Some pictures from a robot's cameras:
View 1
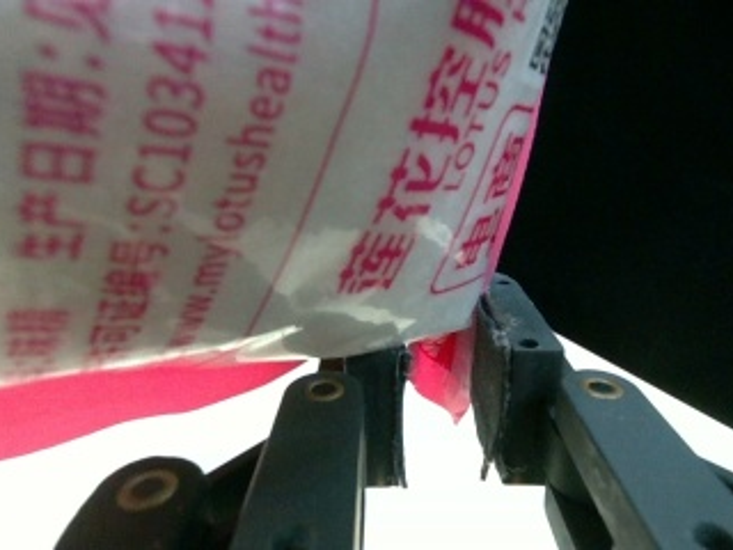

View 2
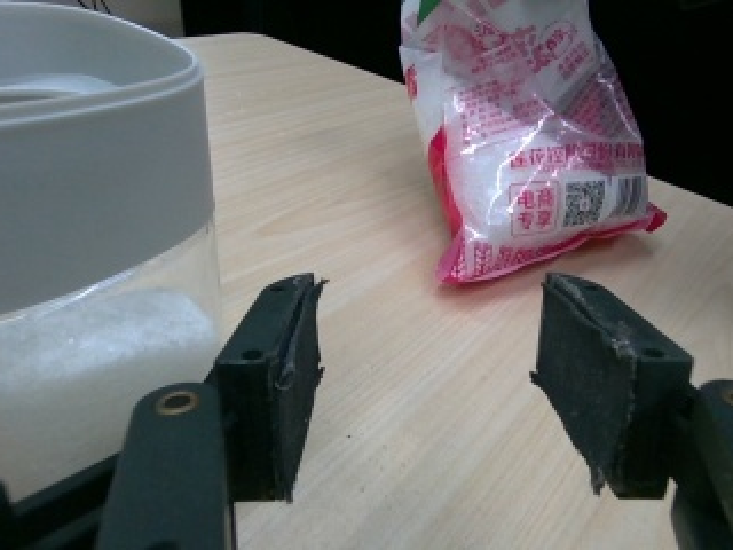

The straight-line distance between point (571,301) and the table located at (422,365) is 10.2 cm.
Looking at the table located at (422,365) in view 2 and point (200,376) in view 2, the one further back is the table located at (422,365) in view 2.
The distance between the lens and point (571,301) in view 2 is 9.0 cm.
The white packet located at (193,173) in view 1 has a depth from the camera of 5.0 cm.
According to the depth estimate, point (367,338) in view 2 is 19.4 cm from the camera.
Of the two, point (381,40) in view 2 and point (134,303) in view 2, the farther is point (381,40) in view 2.
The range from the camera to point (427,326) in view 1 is 8.2 cm.
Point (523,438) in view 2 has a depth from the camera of 16.4 cm.
